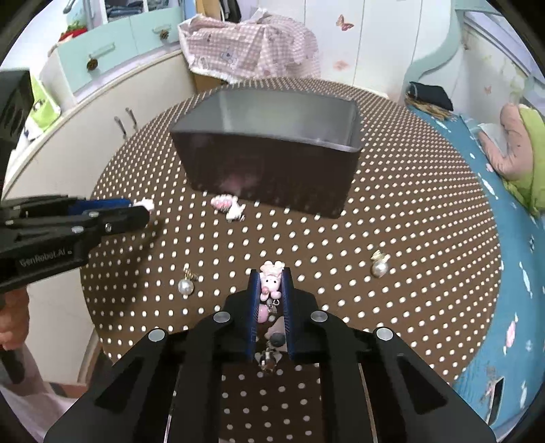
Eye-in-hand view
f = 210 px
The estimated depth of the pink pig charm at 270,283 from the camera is 12.7 cm.
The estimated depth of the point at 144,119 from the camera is 73.0 cm.
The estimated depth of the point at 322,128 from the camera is 20.0 cm.
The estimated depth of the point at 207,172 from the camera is 16.9 cm.
